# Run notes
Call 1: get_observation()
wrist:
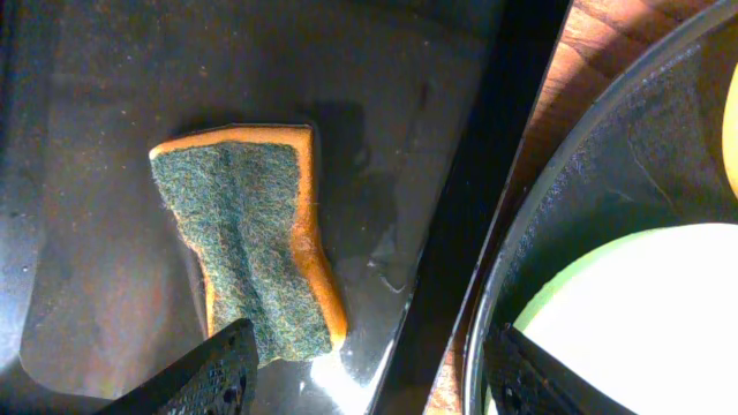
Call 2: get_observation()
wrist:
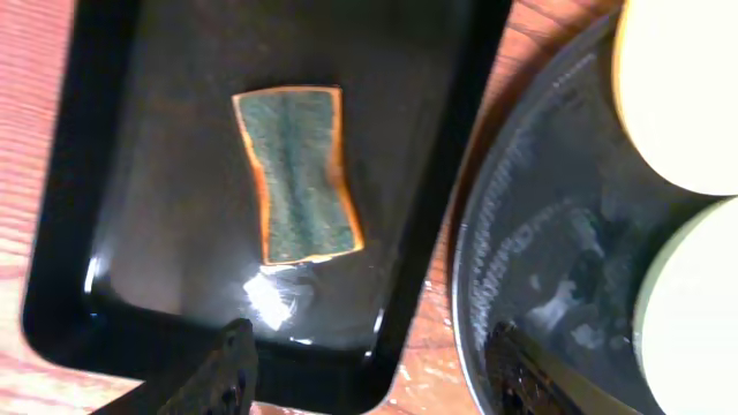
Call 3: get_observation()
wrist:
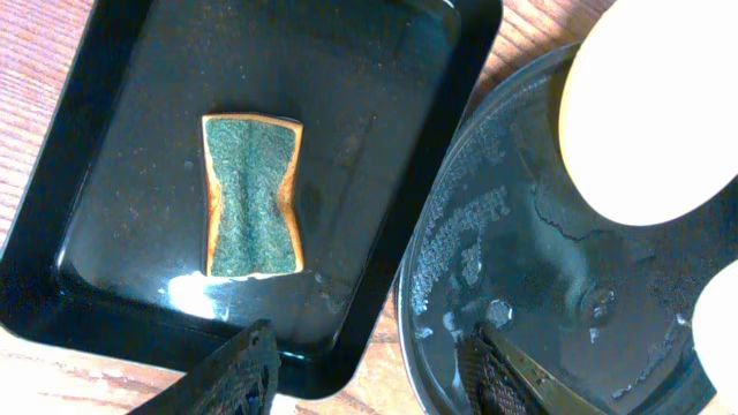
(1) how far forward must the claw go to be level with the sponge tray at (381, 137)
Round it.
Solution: Around 7 inches forward.
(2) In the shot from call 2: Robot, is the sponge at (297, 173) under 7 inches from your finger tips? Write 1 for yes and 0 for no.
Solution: 1
